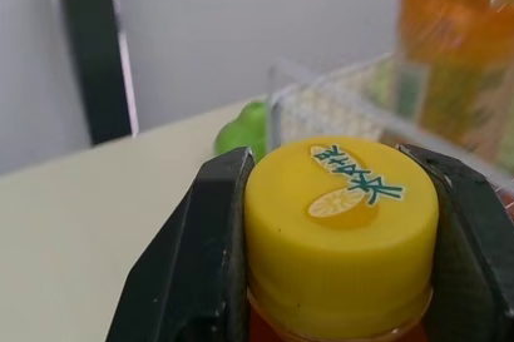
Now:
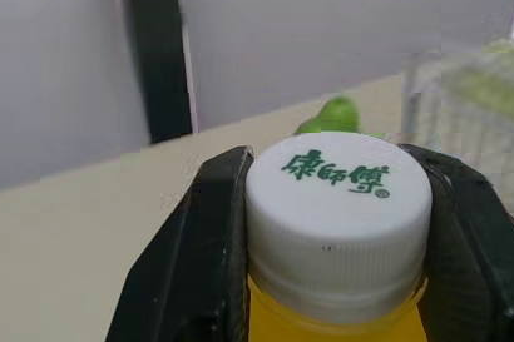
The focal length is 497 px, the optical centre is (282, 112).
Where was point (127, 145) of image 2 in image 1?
[69, 148]
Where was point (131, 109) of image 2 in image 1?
[71, 113]
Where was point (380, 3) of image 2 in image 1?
[311, 8]
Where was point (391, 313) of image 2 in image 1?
on the gripper
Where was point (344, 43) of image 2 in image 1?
[278, 46]
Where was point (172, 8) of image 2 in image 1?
[108, 17]
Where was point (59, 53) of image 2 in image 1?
out of view
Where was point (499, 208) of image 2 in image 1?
on the gripper
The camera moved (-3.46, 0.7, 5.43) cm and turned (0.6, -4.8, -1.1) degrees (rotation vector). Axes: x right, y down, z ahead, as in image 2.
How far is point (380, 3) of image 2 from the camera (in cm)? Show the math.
In image 1: (311, 8)
Lens distortion: small
Corrected for the turn = (311, 8) rotated by (-0.6, 4.8, 1.1) degrees = (355, 14)
Parallax in x = 355 - 380 = -25 px
Pixels from centre = 355 - 282 = 73 px
Depth = (focal length · move right - pixels from centre · move ahead) / parallax = (497 · (-3.46) - 73 · 5.43) / (-25) = (-1719.62 - 396.39) / (-25) = -2116.01 / (-25) = 84.6 cm
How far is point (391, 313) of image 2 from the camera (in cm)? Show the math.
In image 1: it moves with the camera, so can't triangulate
Depth ≈ 7.6 cm
